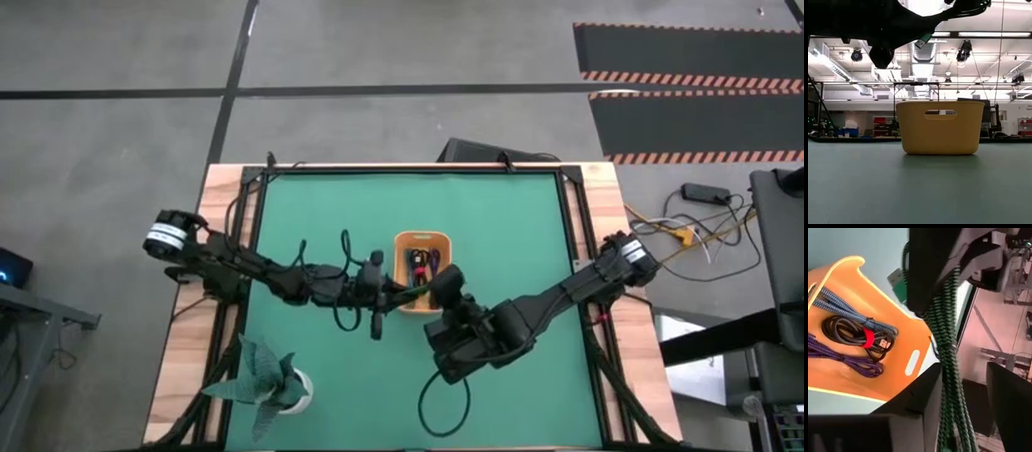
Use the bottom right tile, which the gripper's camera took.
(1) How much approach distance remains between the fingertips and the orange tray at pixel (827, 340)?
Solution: around 159 mm
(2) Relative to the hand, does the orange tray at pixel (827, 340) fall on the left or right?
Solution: left
